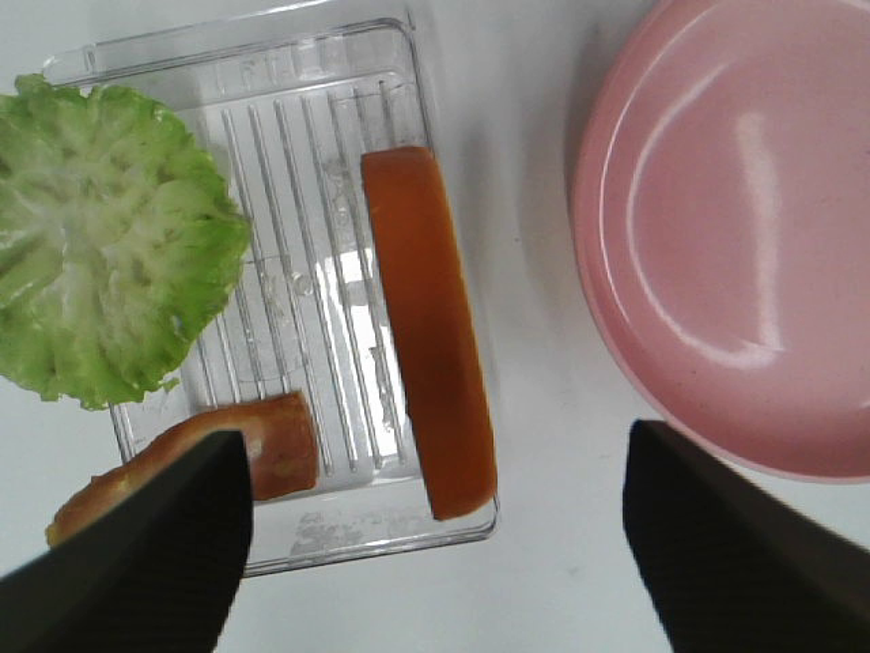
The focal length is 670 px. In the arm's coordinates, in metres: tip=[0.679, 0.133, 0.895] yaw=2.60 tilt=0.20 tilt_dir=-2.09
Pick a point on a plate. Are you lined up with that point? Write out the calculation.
Plate: pixel (721, 203)
Where the gripper would land: (429, 410)
Error right in the picture: about 0.119 m
Error up in the picture: about 0.046 m
Picture right, in the arm's axes = (cos(yaw), sin(yaw)) = (cos(2.60), sin(2.60)) = (-0.857, 0.516)
Picture up, in the arm's axes = (-sin(yaw), cos(yaw)) = (-0.516, -0.857)
Move = error right * picture right + error up * picture up = 0.119 * (-0.857, 0.516) + 0.046 * (-0.516, -0.857) = (-0.126, 0.022) m
Target = tip + move = (0.679, 0.133) + (-0.126, 0.022) = (0.553, 0.155) m
Distance to move = sqrt((-0.126)^2 + 0.022^2) = 0.128 m
Lined up (within 0.02 m)? 0.128 >= 0.02, so no
